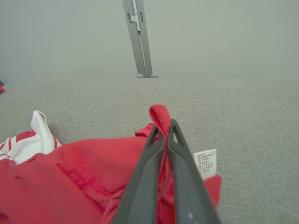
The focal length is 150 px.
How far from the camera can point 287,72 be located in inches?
23.09

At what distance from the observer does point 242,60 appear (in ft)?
1.984

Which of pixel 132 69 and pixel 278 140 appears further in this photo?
pixel 132 69

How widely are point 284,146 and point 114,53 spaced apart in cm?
71.7

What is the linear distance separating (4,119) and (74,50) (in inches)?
20.93

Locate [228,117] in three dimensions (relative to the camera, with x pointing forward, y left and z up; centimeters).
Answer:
(25.6, -13.5, -0.9)

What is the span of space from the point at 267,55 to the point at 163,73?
1.431 feet

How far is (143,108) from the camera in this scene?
0.989ft

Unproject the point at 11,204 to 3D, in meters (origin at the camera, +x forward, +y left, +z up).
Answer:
(0.154, 0.137, -0.093)

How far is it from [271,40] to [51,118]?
0.746 meters

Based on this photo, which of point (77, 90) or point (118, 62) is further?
point (118, 62)

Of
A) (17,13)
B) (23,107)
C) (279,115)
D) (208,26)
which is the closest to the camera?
(279,115)

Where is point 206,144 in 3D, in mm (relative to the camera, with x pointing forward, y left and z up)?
(217, -82, -48)

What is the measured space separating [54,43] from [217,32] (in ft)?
2.492

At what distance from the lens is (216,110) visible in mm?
273

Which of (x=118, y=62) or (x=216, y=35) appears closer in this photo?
(x=216, y=35)

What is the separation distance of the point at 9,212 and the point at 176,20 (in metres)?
0.671

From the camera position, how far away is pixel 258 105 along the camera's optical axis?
0.270 m

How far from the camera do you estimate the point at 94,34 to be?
69.9 centimetres

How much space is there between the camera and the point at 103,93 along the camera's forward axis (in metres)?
0.380

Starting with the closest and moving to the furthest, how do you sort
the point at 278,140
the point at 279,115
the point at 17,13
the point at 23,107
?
the point at 278,140
the point at 279,115
the point at 23,107
the point at 17,13

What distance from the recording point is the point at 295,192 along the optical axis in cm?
15.3

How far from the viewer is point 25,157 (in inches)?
9.36
